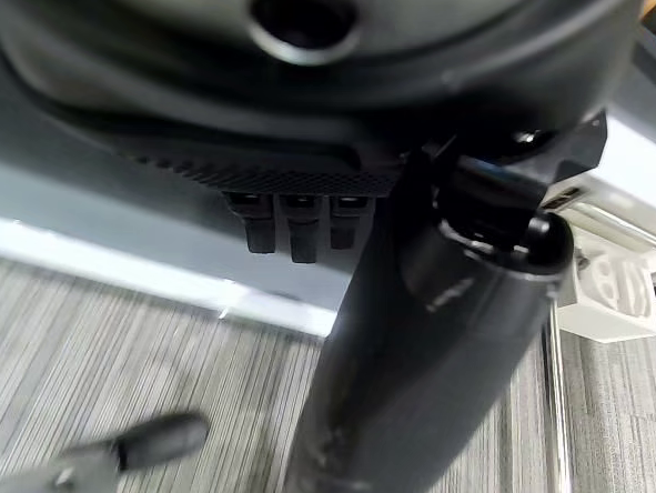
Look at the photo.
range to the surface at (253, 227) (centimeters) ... 14.8
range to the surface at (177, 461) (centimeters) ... 53.1
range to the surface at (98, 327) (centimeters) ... 56.1
